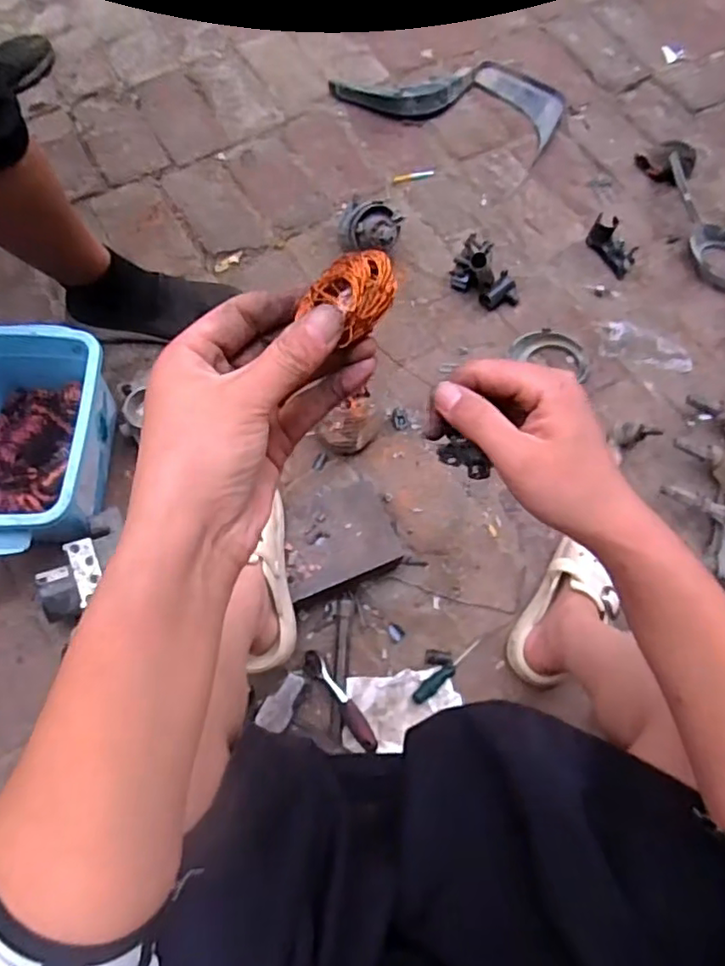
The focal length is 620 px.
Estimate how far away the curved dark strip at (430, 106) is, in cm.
113.9
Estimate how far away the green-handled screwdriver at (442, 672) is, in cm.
82.8
